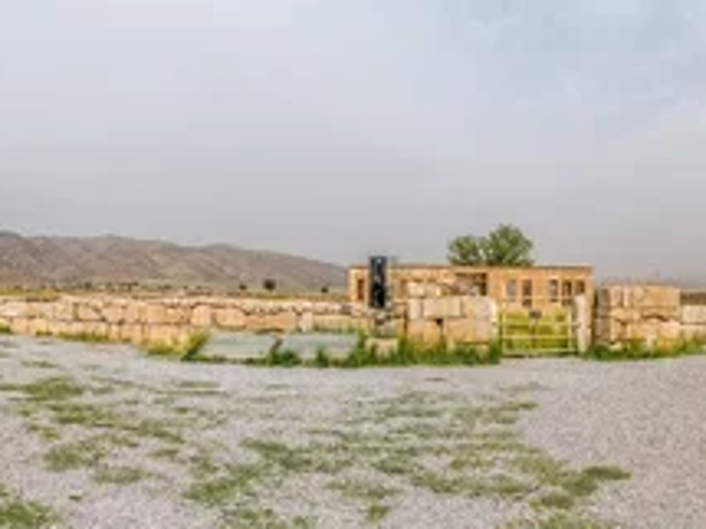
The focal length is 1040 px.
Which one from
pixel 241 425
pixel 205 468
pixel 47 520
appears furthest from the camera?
pixel 241 425

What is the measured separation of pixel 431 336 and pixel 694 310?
7524mm

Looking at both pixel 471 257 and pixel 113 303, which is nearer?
pixel 113 303

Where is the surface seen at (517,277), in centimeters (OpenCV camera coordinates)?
(734, 62, 5064)

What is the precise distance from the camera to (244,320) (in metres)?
24.5

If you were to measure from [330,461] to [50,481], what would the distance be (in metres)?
2.79

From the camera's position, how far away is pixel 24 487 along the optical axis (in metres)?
8.64

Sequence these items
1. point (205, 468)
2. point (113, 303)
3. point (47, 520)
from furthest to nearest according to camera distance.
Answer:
point (113, 303) → point (205, 468) → point (47, 520)

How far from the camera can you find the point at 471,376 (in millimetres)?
18537

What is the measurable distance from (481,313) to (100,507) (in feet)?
49.2

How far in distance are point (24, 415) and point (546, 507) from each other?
6.65 metres

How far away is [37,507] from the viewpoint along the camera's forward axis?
802 centimetres

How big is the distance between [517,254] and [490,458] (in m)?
67.7

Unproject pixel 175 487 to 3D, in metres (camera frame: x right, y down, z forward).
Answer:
(-1.54, 1.95, 8.93)

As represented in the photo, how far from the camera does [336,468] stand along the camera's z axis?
10.0m

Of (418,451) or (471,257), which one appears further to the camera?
(471,257)

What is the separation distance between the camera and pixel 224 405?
1396 centimetres

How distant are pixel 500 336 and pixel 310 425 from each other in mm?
11277

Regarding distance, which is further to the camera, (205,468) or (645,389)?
(645,389)

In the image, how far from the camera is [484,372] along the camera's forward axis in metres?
19.1

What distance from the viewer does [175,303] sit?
88.5 ft

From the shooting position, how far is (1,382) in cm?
1562

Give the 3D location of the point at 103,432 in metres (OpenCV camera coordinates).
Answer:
(-2.79, 1.89, 11.40)
